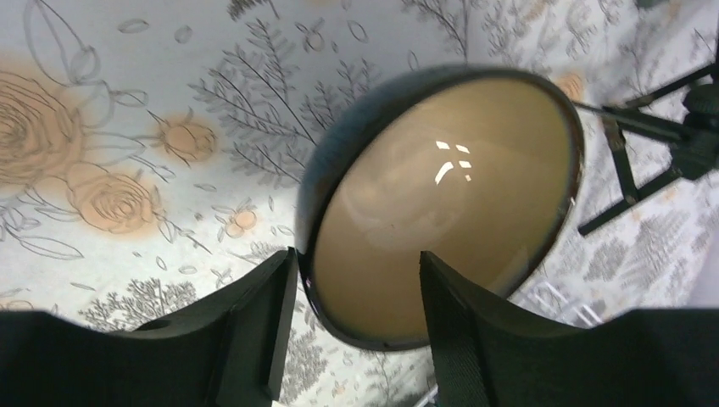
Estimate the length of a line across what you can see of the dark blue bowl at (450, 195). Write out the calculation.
Actual size ≈ 11.3 cm
Edge pixels: (301, 276), (576, 112)
Apparent size = √((576 − 301)² + (276 − 112)²) = 320 px
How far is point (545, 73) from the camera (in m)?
0.20
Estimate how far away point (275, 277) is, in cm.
11.1
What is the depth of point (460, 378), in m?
0.09
